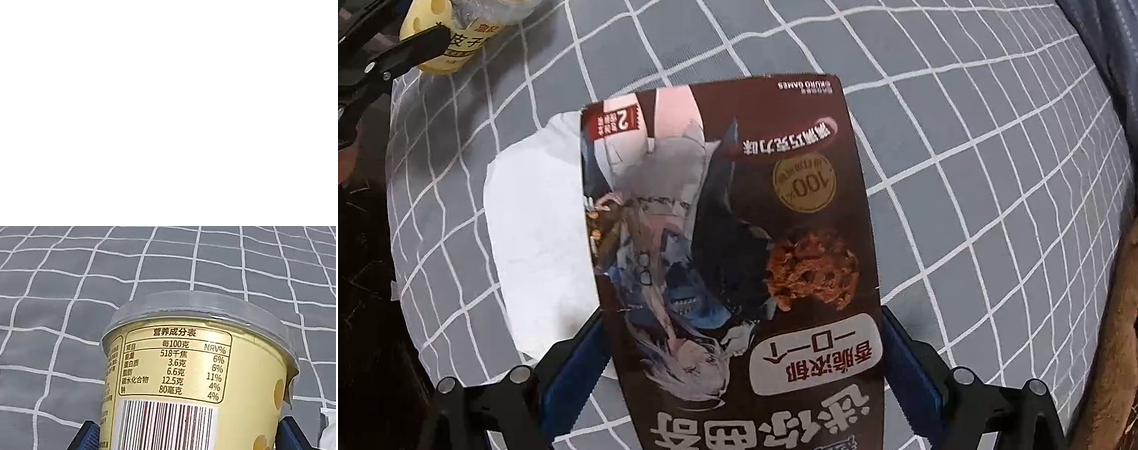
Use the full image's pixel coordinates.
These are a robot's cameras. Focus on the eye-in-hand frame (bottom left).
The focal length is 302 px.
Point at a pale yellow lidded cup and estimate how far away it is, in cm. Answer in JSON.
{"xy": [190, 403], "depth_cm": 8.7}
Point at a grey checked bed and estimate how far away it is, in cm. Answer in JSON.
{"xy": [43, 275], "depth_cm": 25.4}
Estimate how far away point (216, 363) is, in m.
0.09
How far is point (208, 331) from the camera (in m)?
0.09
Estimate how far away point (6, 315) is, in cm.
22.0
